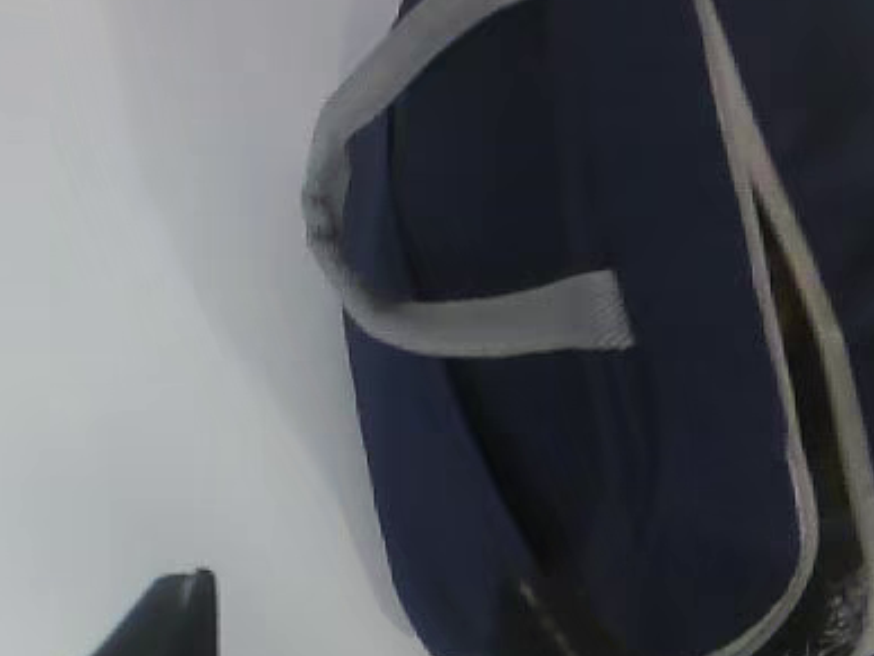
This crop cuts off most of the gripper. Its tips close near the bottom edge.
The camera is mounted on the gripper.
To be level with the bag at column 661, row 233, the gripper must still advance 4.8 inches.
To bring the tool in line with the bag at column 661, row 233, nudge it right.
